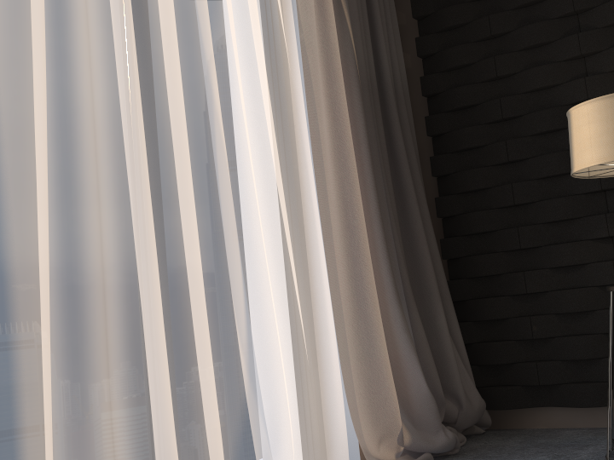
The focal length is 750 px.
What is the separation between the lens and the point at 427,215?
3.46 meters

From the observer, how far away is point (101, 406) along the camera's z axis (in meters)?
1.74

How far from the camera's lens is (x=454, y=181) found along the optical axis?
348cm

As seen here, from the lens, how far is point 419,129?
3679mm

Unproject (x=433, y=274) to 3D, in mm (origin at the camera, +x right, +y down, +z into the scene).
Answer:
(548, 195, 3227)

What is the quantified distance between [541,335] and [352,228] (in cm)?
102

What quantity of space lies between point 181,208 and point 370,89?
145 centimetres

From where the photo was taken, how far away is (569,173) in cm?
315

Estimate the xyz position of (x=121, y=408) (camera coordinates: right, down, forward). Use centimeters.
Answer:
(-42, 41, 183)

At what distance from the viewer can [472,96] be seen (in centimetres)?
341

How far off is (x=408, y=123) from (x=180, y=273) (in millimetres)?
1820

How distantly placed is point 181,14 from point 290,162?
668mm

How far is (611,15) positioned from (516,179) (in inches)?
32.3

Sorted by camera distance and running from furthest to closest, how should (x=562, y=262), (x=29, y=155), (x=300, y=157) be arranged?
(x=562, y=262)
(x=300, y=157)
(x=29, y=155)

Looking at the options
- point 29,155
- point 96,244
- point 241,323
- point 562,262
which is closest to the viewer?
point 29,155

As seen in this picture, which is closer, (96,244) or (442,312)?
(96,244)

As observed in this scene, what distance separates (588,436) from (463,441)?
522 mm

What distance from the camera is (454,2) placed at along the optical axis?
138 inches

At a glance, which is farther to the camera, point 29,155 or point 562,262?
point 562,262

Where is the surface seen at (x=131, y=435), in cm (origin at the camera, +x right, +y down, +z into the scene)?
(-40, 47, 184)

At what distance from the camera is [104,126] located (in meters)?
1.87

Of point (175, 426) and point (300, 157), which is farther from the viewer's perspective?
point (300, 157)

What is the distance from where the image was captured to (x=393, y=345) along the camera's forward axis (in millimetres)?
2922
